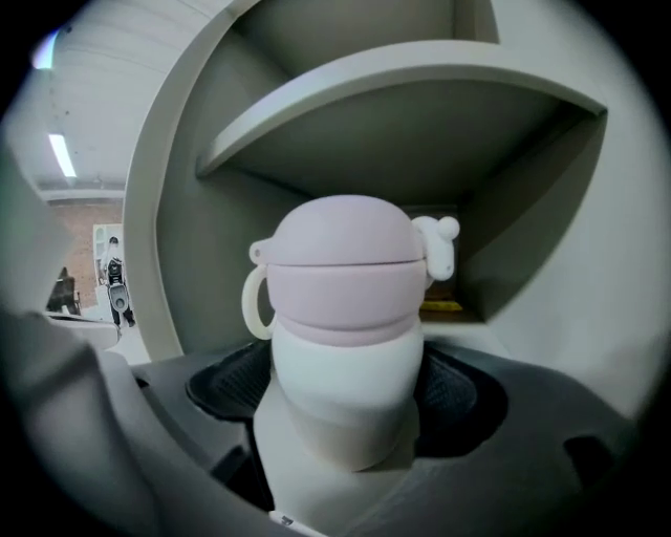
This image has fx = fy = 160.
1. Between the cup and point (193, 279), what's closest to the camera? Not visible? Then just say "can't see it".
The cup.
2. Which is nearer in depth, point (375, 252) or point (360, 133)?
Point (375, 252).
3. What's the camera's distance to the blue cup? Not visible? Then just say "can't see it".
can't see it
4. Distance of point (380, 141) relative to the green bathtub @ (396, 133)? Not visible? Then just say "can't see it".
can't see it
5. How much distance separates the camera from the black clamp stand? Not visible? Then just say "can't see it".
can't see it
